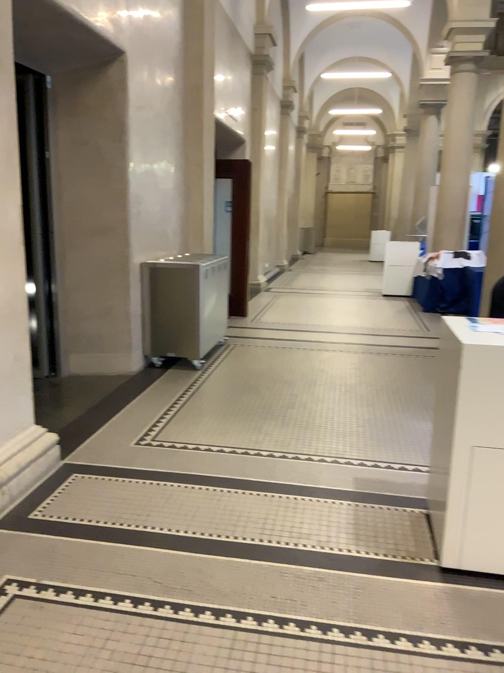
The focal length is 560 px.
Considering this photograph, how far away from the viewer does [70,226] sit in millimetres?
4844

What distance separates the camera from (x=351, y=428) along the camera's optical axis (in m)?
3.88

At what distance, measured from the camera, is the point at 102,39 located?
4.32 meters

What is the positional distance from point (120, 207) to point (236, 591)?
140 inches

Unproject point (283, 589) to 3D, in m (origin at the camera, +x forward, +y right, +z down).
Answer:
(2.22, 0.13, 1.02)

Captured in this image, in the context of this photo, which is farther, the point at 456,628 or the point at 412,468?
the point at 412,468

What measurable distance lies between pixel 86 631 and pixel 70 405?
7.96ft

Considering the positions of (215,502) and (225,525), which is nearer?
(225,525)

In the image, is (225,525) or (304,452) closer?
(225,525)

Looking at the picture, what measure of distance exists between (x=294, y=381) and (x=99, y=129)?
106 inches

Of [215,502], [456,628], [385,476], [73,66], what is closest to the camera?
[456,628]

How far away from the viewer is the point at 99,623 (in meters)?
2.02

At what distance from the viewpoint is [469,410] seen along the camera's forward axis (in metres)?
2.18

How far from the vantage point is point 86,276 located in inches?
195

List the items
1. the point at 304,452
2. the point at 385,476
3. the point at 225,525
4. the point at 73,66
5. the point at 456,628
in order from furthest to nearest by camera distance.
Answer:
1. the point at 73,66
2. the point at 304,452
3. the point at 385,476
4. the point at 225,525
5. the point at 456,628

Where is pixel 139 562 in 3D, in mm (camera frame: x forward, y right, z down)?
(2369, -472, 984)

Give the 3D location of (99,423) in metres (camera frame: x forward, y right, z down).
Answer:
(3.90, -1.05, 0.65)

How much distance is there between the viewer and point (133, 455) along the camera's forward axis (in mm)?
3426

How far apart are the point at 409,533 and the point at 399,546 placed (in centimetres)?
12

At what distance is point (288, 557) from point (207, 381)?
261 centimetres

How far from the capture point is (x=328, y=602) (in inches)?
84.9

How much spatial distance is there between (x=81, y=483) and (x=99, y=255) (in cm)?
244

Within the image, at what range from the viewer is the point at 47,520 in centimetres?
265
